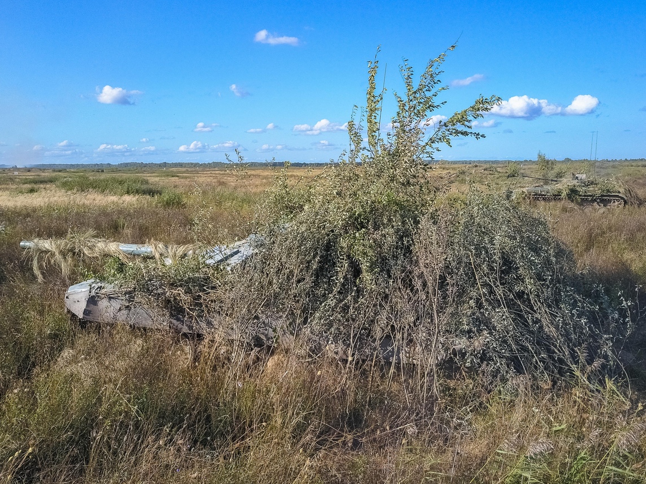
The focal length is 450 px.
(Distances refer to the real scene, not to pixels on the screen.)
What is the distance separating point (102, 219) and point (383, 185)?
896cm

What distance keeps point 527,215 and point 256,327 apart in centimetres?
316

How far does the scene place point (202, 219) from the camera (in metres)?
5.00

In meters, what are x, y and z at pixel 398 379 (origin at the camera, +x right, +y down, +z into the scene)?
(0.66, 1.21, 3.93)

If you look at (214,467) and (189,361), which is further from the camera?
(189,361)

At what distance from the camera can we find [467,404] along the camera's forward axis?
3673 mm

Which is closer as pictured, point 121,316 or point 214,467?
point 214,467

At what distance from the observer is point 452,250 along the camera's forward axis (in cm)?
407

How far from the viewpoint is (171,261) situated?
15.7 feet

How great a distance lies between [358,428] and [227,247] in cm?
224

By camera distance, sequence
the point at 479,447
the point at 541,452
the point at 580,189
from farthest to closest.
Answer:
the point at 580,189, the point at 479,447, the point at 541,452

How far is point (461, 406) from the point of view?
3.63 metres

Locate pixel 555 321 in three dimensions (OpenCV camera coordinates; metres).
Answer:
(1.95, 0.66, 3.76)

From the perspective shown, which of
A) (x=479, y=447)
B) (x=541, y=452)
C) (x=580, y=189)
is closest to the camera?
(x=541, y=452)

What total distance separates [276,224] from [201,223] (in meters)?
0.81

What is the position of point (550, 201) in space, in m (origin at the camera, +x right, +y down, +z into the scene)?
(7.42, -1.32, 14.66)

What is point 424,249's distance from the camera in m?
3.97

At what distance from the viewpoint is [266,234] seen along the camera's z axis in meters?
4.49

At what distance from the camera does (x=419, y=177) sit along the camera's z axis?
196 inches

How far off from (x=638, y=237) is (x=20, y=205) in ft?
62.7

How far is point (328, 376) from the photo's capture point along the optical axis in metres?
3.59

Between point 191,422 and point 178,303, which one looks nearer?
point 191,422

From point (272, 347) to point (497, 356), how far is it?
189 cm
